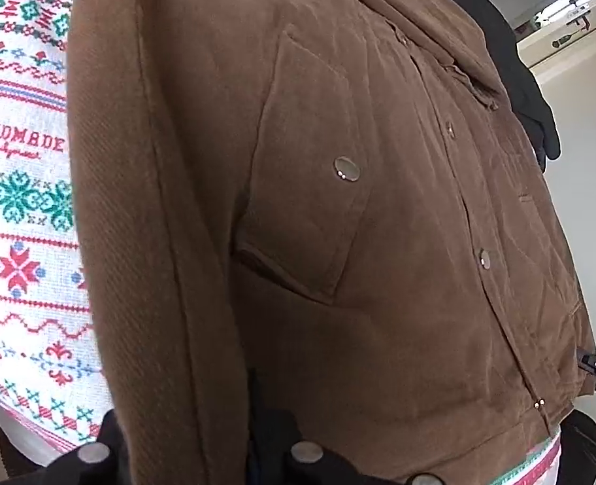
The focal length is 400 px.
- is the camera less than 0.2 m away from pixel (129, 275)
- Yep.
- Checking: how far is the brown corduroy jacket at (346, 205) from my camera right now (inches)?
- 7.3 in.
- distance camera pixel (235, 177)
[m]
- 0.148 m.
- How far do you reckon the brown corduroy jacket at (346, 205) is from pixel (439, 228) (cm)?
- 8.0 cm.
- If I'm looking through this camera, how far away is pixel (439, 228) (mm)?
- 232 mm.
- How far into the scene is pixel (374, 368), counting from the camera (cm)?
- 16.3 cm.
